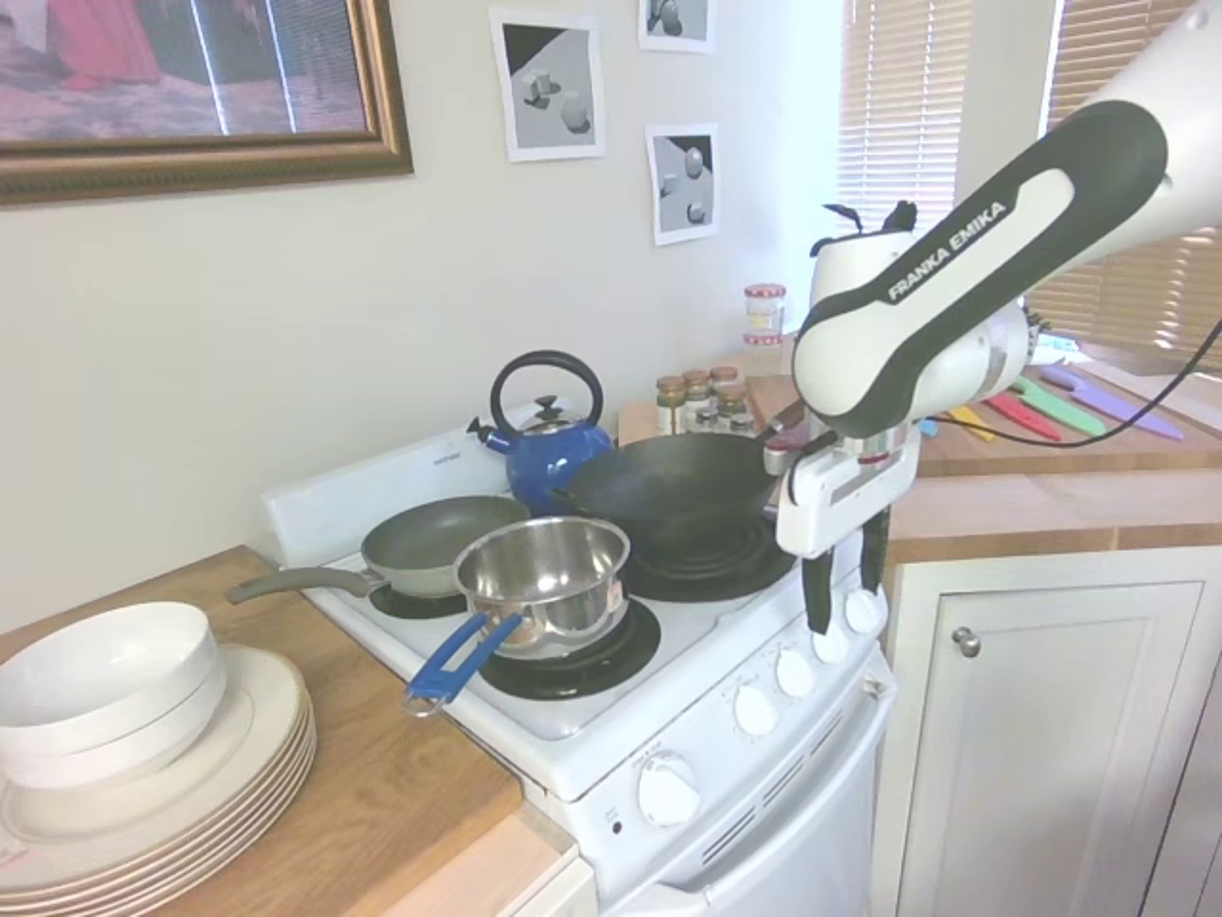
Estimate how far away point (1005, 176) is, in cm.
40.2
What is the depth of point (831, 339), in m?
0.500
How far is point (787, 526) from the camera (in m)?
0.630
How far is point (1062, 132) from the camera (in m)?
0.379
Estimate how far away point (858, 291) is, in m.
0.490
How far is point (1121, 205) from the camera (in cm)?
36.7
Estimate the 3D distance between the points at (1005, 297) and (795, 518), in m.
0.257
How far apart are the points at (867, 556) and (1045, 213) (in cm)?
42.4
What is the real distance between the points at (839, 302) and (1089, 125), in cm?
16.8
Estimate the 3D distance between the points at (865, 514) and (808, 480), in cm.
10.5
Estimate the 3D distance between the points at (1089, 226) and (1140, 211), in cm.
2.3
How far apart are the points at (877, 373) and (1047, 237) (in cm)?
12.3
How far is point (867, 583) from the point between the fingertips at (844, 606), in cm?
4.1
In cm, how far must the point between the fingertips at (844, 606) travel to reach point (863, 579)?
4.2
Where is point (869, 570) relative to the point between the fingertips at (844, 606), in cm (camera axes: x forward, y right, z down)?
1.5, 3.0, -3.3
